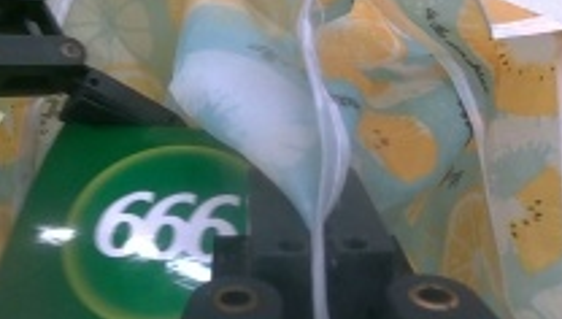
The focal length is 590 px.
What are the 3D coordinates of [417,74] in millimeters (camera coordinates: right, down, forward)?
(35, -22, 153)

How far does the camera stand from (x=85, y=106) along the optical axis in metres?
0.163

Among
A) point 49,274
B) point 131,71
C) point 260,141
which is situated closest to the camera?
point 260,141

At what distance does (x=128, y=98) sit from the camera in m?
0.168

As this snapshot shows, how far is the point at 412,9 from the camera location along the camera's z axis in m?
0.148

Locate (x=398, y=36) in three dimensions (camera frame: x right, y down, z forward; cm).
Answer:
(2.9, -3.1, 14.9)

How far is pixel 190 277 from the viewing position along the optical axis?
0.405 feet

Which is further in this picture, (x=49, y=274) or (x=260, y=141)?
(x=49, y=274)

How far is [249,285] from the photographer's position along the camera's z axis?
72 mm

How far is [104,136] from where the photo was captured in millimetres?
165

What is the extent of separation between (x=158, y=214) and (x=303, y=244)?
73mm

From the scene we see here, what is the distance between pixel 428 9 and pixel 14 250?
11.6 cm

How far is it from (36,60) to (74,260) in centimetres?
5.3

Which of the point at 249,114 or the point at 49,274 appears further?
the point at 49,274

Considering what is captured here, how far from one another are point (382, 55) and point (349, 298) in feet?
0.279

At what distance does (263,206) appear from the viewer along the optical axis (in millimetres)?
89

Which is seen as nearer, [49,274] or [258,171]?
[258,171]

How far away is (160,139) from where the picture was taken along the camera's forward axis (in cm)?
16.3

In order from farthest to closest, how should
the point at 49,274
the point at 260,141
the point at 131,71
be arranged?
the point at 131,71 → the point at 49,274 → the point at 260,141

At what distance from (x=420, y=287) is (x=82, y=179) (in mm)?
107

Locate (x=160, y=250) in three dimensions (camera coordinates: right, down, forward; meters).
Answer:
(-0.029, 0.021, 0.137)

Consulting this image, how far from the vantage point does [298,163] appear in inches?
3.68
